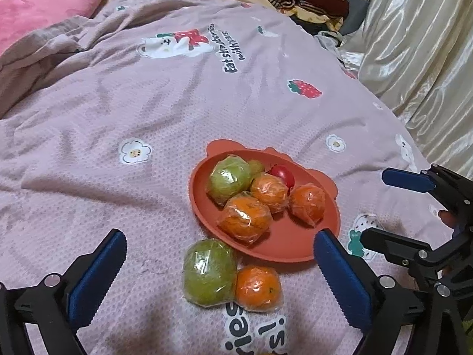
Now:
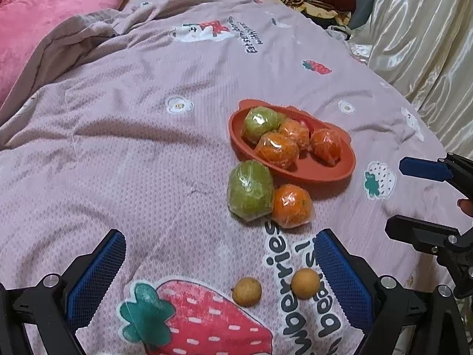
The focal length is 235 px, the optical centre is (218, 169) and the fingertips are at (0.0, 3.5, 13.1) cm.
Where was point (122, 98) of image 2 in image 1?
[71, 142]
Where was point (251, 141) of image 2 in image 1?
[217, 201]
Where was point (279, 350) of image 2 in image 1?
out of view
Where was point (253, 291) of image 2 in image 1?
out of view
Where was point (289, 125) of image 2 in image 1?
[264, 183]
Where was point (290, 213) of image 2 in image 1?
[253, 303]
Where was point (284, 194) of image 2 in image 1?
[248, 282]
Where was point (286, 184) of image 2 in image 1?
[252, 267]
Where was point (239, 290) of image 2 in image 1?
out of view
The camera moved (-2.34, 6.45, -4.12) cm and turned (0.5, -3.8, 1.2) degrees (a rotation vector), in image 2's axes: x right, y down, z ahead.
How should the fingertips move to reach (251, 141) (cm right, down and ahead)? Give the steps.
Match in image 1: (217, 201)
Lens distortion: small
Without the rotation = (217, 201) rotated by (-0.5, 3.8, -1.2) degrees = (233, 203)
Parallax in y = 203 - 141 = 62 px
Pixels from centre = 203 - 169 = 34 px
Depth = (focal length * move down - pixels from centre * move ahead) / parallax = (235 * 6.45 - 34 * (-4.12)) / 62 = (1515.75 - (-140.08)) / 62 = 1655.83 / 62 = 26.7 cm
Right of the camera = (x - centre x) * depth / focal length = (251 - 218) * 26.7 / 235 = 3.7 cm
Down from the camera = (y - centre y) * depth / focal length = (141 - 169) * 26.7 / 235 = -3.2 cm
Offset = (right, down, depth) - fingertips = (3.7, -3.2, 26.7) - (0.0, 3.5, 13.1) = (3.7, -6.7, 13.6) cm
Between the fingers? no
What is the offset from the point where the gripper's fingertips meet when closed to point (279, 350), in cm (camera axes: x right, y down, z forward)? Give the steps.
Match in image 1: out of view, so can't triangulate
Depth by eye ~ 14.2 cm
Right of the camera ~ 4.8 cm
Down from the camera ~ 14.5 cm
Offset = (right, down, depth) - fingertips = (4.8, 14.5, 14.2) - (0.0, 3.5, 13.1) = (4.8, 11.0, 1.1) cm
Between the fingers? no
